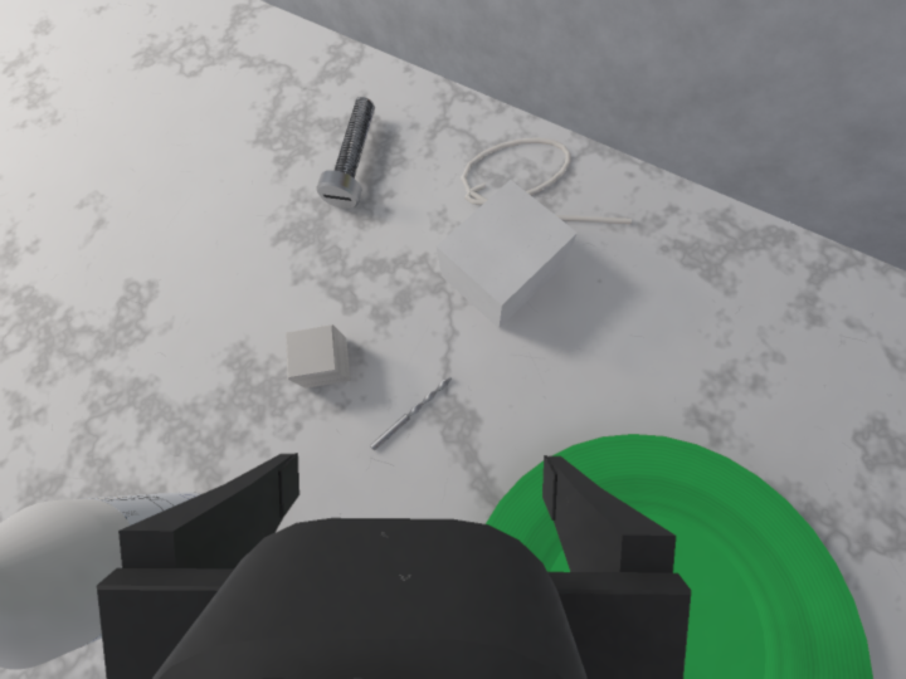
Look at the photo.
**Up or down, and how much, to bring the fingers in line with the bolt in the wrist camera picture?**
Up: 5.4 inches.

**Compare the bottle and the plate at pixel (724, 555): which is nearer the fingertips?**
The bottle.

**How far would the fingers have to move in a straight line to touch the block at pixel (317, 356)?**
5.3 inches.

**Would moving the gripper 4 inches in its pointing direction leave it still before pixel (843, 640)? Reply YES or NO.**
NO.

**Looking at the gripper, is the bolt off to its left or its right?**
Left.

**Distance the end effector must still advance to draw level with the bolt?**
6.5 inches.

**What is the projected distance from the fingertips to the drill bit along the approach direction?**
4.6 inches.

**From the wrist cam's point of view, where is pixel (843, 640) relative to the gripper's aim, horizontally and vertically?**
Right: 8.2 inches and down: 4.4 inches.

